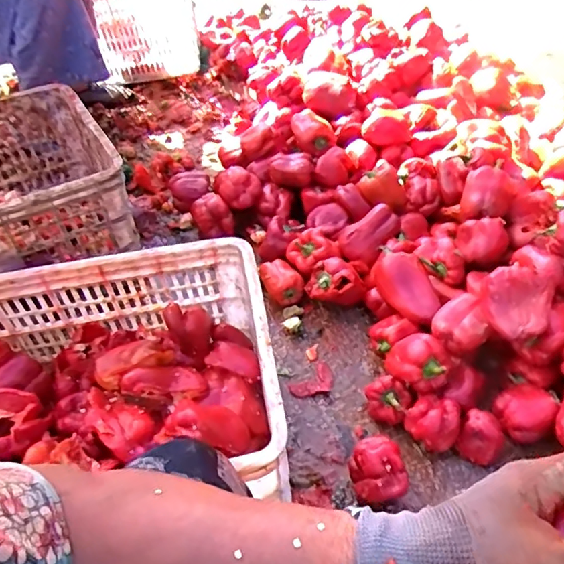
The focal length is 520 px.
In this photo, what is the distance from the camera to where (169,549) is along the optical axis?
25.5cm

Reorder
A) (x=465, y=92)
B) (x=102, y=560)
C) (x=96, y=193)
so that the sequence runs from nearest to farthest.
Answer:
(x=102, y=560) → (x=96, y=193) → (x=465, y=92)

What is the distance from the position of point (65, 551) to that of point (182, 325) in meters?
0.432

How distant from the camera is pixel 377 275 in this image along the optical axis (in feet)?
2.810

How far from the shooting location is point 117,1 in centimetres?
58.5

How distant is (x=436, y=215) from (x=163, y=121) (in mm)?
527

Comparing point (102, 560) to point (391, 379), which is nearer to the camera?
point (102, 560)

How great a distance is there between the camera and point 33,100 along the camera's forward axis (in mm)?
608

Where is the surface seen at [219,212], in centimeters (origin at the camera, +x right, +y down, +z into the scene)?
(-10.9, -12.1, 90.1)

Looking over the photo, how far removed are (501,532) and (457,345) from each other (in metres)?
0.542

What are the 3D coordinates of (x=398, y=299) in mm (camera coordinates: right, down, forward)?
(188, 29, 836)

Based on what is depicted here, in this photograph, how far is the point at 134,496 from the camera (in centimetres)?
26.7

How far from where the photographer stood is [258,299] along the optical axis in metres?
0.592

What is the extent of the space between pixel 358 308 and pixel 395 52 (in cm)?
48.4

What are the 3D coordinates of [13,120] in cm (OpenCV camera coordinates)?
(-32.5, -19.6, 62.9)

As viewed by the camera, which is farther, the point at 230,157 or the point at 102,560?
the point at 230,157

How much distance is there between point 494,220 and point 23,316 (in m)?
0.670

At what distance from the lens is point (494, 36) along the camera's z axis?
3.752ft

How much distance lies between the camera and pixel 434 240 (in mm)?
873

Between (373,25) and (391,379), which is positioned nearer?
(391,379)

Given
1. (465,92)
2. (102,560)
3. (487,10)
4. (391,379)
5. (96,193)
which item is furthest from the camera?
(487,10)

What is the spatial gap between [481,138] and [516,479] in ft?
2.379

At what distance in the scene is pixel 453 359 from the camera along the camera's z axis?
2.551 feet
